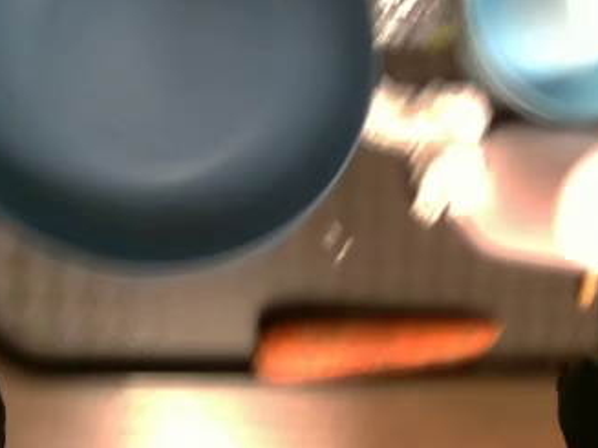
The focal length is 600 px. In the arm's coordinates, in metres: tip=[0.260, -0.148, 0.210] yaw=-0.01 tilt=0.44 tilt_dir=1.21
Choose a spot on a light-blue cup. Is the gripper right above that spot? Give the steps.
Light-blue cup: at (562, 88)
Going straight down, the gripper lands at: (210, 236)
Error right in the picture ≈ 0.172 m
Error up in the picture ≈ 0.073 m
Picture right, in the arm's axes = (cos(yaw), sin(yaw)) = (cos(-0.01), sin(-0.01)) = (1.000, -0.010)
Picture up, in the arm's axes = (-sin(yaw), cos(yaw)) = (0.010, 1.000)
Move = error right × picture right + error up × picture up = 0.172 × (1.000, -0.010) + 0.073 × (0.010, 1.000) = (0.173, 0.071) m
Target = tip + move = (0.260, -0.148) + (0.173, 0.071) = (0.433, -0.077) m
Distance to move = √(0.173² + 0.071²) = 0.187 m
Lined up (within 0.02 m)? 0.187 ≥ 0.02, so no
